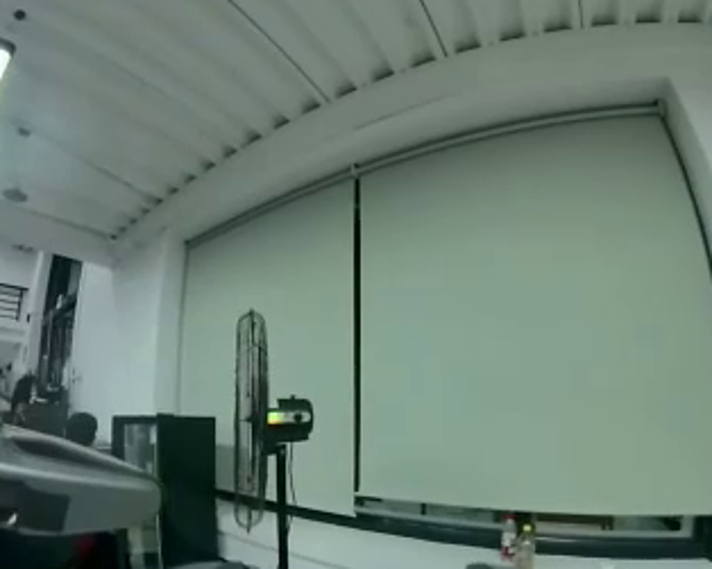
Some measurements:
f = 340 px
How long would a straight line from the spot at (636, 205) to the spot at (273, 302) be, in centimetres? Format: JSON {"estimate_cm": 213.2}
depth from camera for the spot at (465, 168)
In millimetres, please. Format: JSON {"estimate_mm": 1950}
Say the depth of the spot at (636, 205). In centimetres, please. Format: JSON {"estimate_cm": 145.8}
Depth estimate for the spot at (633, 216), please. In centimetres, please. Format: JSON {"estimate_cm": 144.7}
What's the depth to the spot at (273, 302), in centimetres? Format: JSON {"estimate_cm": 231.4}
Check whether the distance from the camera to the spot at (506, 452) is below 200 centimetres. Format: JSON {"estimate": true}
